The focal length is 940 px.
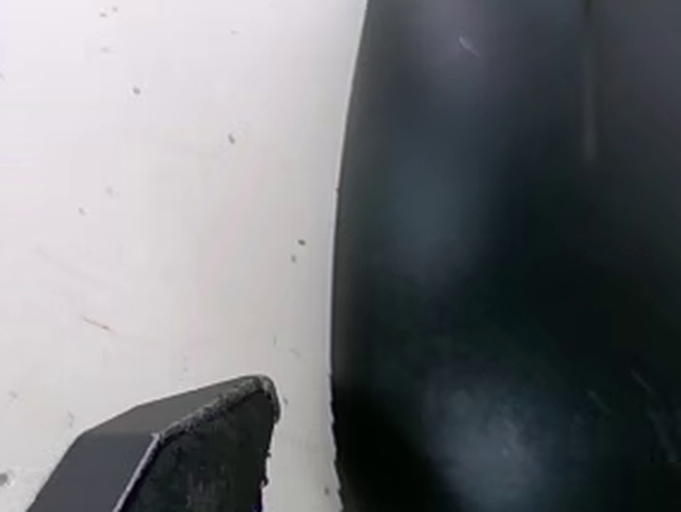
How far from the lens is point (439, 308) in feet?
0.318

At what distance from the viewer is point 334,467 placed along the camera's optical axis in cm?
11.5

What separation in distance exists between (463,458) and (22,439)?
0.213 ft

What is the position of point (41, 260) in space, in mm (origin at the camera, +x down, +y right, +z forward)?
(1, -40, 135)

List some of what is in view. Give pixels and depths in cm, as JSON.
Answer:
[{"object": "cover", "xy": [596, 306], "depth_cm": 9.1}]

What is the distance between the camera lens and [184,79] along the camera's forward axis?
14.0 cm

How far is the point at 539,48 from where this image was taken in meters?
0.105

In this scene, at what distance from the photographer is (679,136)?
3.83 inches

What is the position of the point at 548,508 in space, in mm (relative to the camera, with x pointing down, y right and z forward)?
(24, 20, 86)

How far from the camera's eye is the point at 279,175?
131 millimetres

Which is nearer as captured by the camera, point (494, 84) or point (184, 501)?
point (184, 501)

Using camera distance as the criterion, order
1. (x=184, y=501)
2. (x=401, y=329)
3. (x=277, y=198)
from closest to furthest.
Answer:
1. (x=184, y=501)
2. (x=401, y=329)
3. (x=277, y=198)

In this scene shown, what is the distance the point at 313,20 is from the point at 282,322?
45mm

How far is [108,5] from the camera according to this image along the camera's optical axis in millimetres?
147

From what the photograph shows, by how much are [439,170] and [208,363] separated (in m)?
0.042

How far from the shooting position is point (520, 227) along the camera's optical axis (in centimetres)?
9.6

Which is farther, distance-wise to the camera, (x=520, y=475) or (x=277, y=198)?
(x=277, y=198)
